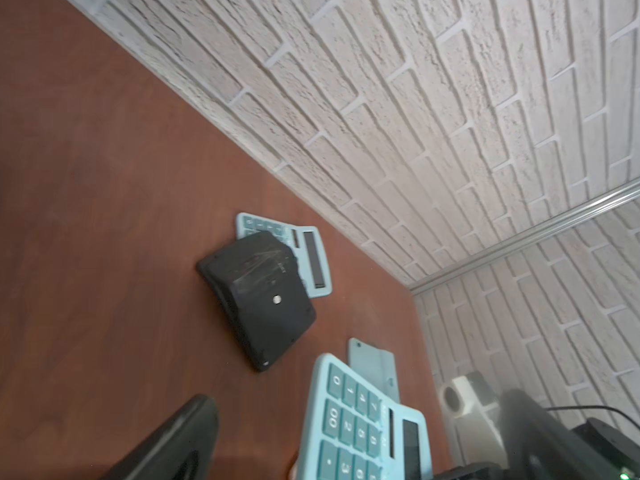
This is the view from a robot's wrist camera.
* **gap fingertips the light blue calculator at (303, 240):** 16.4 in
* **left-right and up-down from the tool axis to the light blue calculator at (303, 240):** left: 3.8 in, down: 5.9 in
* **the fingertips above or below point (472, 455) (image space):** above
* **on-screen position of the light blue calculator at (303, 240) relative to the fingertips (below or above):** above
